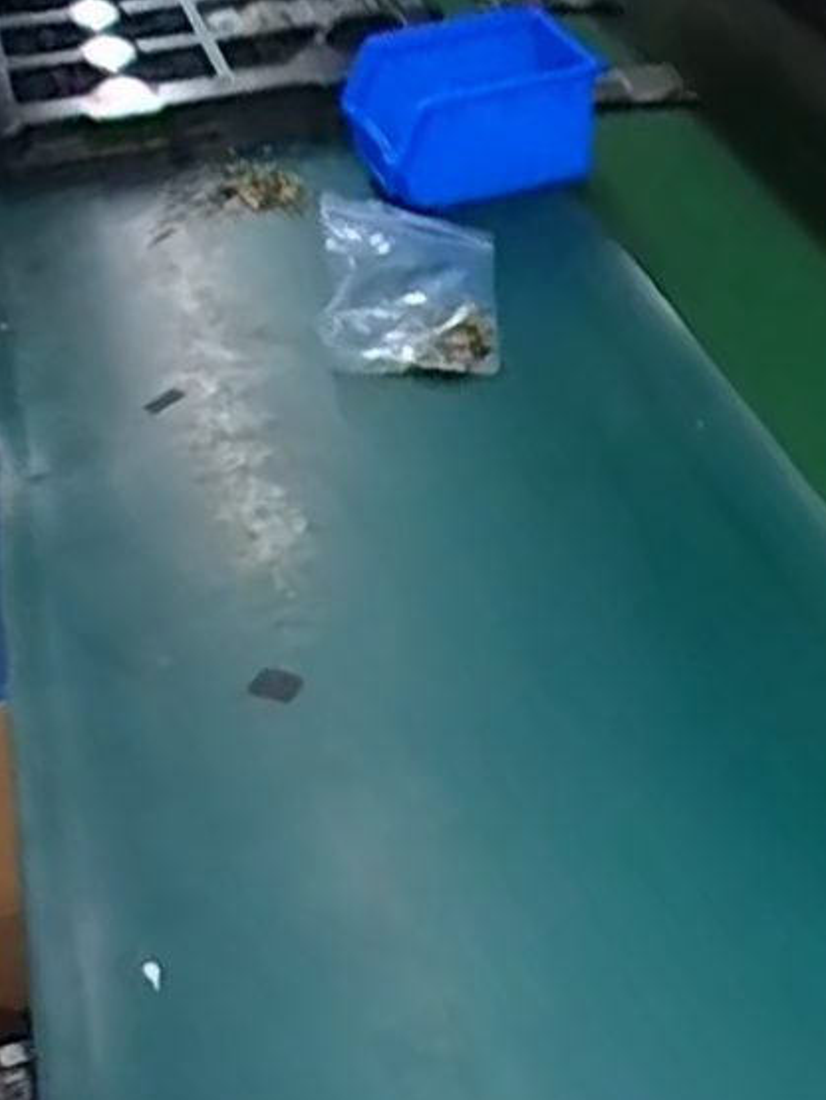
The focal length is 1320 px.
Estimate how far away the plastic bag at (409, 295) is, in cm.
72.0
